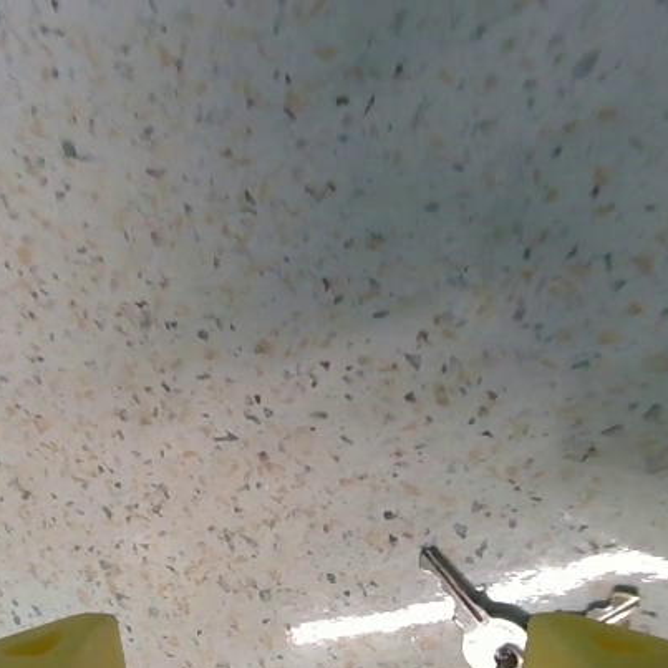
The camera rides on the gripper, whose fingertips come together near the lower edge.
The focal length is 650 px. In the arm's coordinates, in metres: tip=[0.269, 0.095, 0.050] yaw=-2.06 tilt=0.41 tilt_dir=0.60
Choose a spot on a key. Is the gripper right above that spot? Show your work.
Key: at (461, 602)
Where the gripper would land: (397, 523)
Gap right in the picture ≈ 0.014 m
Gap up in the picture ≈ -0.016 m
Picture right, in the arm's axes = (cos(yaw), sin(yaw)) = (cos(-2.06), sin(-2.06)) = (-0.470, -0.883)
Picture up, in the arm's axes = (-sin(yaw), cos(yaw)) = (0.883, -0.470)
Move = gap right * picture right + gap up * picture up = 0.014 * (-0.470, -0.883) + (-0.016) * (0.883, -0.470) = (-0.021, -0.005) m
Goal = tip + move = (0.269, 0.095) + (-0.021, -0.005) = (0.248, 0.090) m
Distance to move = sqrt((-0.021)^2 + (-0.005)^2) = 0.022 m
Lined up (within 0.02 m)? 0.022 >= 0.02, so no
